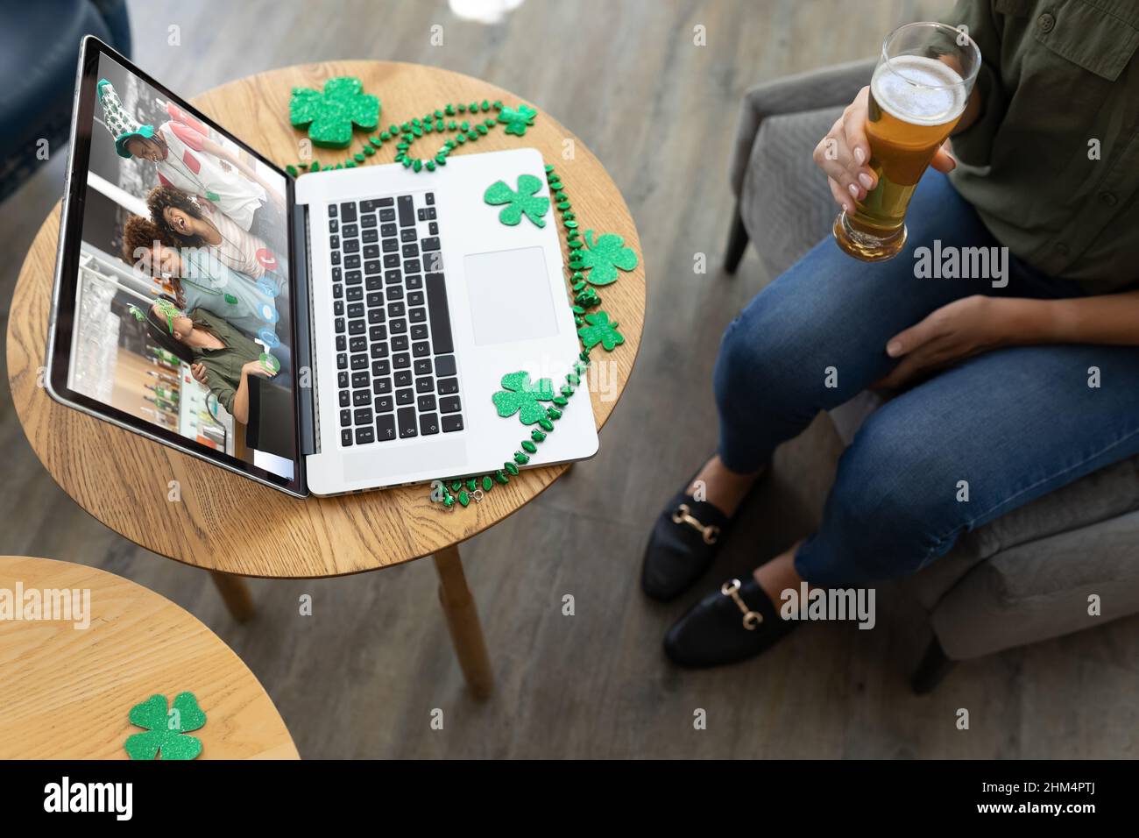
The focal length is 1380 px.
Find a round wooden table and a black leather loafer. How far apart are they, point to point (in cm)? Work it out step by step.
Round wooden table: at (281, 518), depth ~ 118.9 cm
Black leather loafer: at (727, 628), depth ~ 157.0 cm
Gap across the image ~ 45.3 cm
Depth gap = 157.0 - 118.9 = 38.1 cm
Total distance = sqrt(gap across the image**2 + depth gap**2) = sqrt(45.3**2 + 38.1**2) = 59.2 cm
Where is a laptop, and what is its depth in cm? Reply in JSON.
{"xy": [296, 301], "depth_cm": 126.8}
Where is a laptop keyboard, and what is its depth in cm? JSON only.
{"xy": [392, 322], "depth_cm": 126.7}
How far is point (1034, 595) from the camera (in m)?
1.35
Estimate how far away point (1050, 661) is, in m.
1.61
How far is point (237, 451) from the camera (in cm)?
112.9
